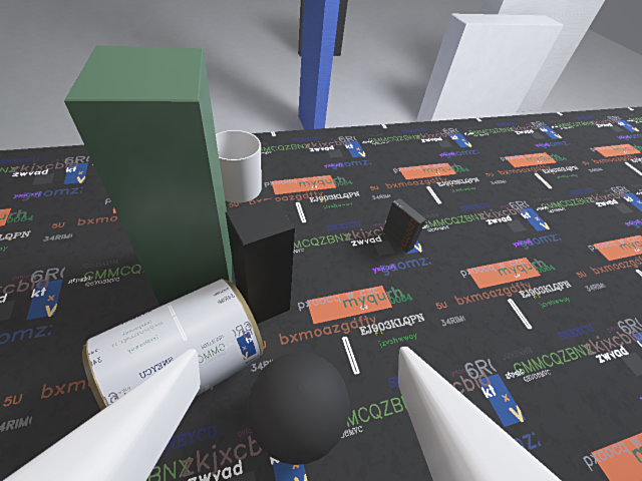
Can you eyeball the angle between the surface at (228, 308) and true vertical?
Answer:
approx. 79 degrees
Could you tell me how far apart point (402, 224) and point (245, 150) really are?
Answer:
approx. 22 cm
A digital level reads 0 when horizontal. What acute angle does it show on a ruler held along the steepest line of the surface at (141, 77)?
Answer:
approx. 0 degrees
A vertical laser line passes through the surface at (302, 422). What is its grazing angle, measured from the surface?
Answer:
approx. 56 degrees
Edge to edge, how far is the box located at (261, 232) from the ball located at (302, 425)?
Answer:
approx. 6 cm
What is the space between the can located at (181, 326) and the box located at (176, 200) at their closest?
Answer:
approx. 1 cm
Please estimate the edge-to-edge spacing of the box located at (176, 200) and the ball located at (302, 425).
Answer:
approx. 9 cm
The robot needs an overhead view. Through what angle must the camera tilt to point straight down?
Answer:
approx. 42 degrees
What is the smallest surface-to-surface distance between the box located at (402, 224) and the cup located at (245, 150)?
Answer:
approx. 16 cm
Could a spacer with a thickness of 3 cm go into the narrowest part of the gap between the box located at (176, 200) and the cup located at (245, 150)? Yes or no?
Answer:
yes
